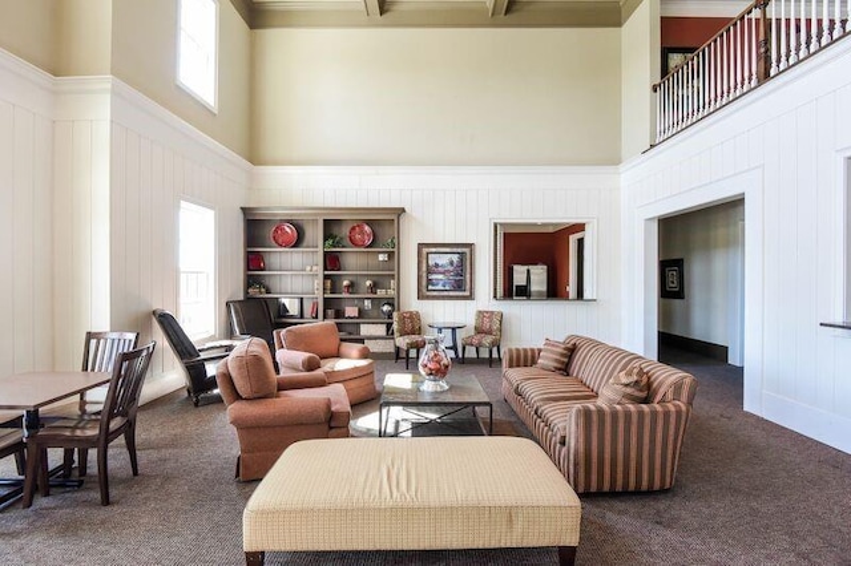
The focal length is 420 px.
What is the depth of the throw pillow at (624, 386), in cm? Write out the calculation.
Endpoints: (599, 393), (649, 392)
True size ≈ 32.5 cm
Size in the image = sqrt((649 - 599)^2 + (393 - 392)^2) = 50 px
Distance = focal length * true size / size in the image = 420 * 32.5 / 50 = 273.0 cm
